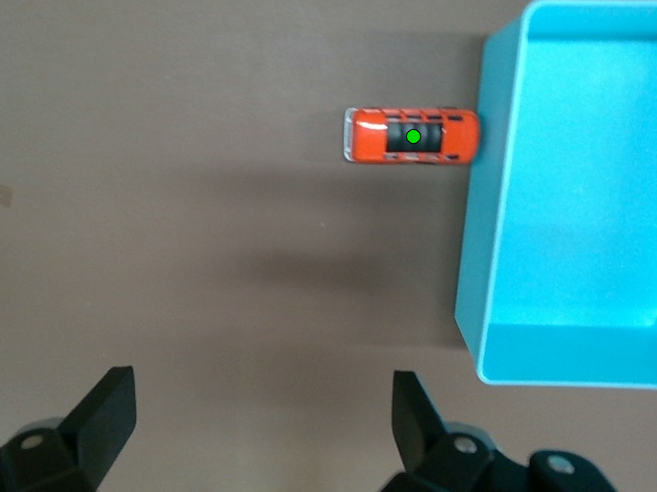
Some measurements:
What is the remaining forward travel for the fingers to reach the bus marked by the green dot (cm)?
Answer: 23.6 cm.
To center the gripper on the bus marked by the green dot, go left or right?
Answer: Right.
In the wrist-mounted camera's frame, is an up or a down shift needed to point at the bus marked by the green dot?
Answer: Up.
